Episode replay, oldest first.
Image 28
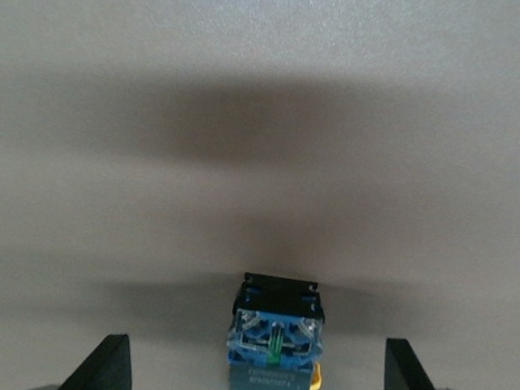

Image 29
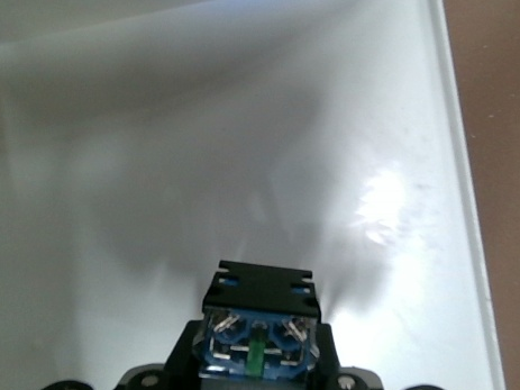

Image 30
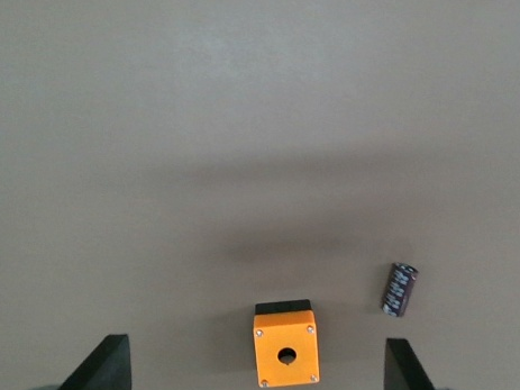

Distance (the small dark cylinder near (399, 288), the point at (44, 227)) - 17.3 in
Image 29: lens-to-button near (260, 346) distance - 5.1 in
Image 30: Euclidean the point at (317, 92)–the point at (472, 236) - 10.6 in
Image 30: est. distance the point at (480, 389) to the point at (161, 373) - 17.2 in
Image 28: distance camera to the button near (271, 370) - 6.6 in
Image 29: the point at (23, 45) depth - 7.9 in
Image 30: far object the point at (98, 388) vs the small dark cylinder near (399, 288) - The small dark cylinder near (399, 288)
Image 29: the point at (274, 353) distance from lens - 5.1 in
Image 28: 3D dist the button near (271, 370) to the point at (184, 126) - 3.9 in
